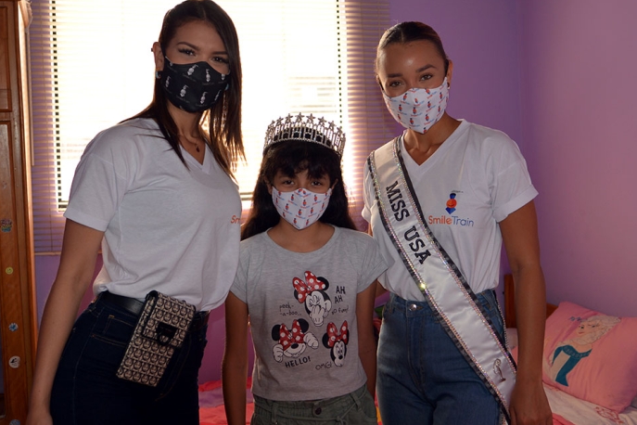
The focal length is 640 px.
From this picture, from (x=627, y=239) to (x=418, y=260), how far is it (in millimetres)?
1819

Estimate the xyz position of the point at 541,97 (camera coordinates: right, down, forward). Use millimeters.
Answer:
(1293, -666, 3732)

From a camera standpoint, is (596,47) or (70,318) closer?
(70,318)

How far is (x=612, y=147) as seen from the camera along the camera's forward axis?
3107 mm

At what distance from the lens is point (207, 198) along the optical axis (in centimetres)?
151

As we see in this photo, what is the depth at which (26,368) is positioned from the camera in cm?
257

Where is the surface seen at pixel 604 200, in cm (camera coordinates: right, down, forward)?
(141, -6, 318)

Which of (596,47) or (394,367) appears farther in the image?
(596,47)

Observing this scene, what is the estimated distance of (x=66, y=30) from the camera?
3354mm

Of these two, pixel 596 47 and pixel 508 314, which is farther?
pixel 508 314

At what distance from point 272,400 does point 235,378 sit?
0.43 ft

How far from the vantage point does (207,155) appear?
1.63 m

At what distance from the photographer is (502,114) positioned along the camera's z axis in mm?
3942

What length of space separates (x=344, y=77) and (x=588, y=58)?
1329 mm

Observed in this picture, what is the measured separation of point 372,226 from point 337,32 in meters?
2.19

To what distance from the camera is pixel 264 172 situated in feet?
6.02

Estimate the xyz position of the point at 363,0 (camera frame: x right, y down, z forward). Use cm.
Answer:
(26, -124, 375)

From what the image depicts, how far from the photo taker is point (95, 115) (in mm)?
3421

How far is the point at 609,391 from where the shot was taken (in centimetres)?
260

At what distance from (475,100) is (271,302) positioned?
8.66ft

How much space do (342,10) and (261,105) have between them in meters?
0.75

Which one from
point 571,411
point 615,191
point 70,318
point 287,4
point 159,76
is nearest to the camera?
point 70,318

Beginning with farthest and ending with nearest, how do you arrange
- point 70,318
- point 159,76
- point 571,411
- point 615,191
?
point 615,191
point 571,411
point 159,76
point 70,318
